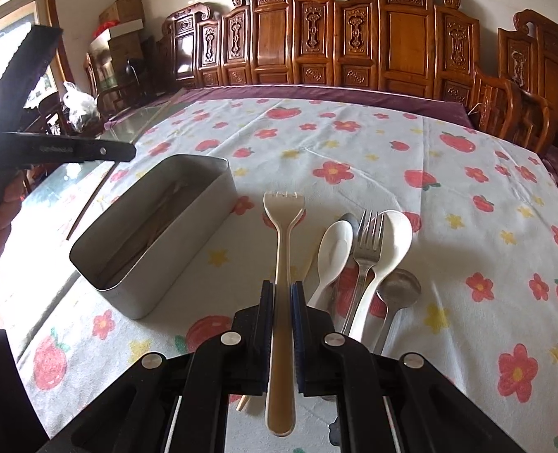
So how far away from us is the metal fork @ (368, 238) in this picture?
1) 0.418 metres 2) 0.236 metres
2
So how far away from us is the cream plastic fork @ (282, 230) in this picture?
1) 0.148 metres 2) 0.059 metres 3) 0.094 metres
1
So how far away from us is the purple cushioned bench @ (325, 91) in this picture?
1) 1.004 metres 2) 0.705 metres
1
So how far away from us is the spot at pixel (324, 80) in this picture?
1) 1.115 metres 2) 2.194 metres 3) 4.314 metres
1
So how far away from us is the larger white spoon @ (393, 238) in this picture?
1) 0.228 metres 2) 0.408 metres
1
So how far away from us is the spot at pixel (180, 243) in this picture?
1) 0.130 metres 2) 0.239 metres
2
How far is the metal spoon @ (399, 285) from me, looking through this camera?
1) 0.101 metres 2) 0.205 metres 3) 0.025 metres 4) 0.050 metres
2
